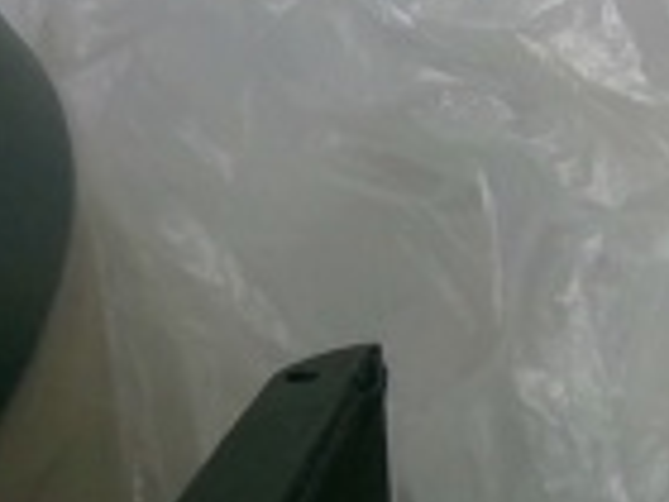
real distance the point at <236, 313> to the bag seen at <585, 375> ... 5.8 centimetres
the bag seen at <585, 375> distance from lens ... 14.7 centimetres
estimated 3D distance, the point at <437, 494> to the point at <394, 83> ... 7.6 centimetres
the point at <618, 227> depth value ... 16.0 centimetres
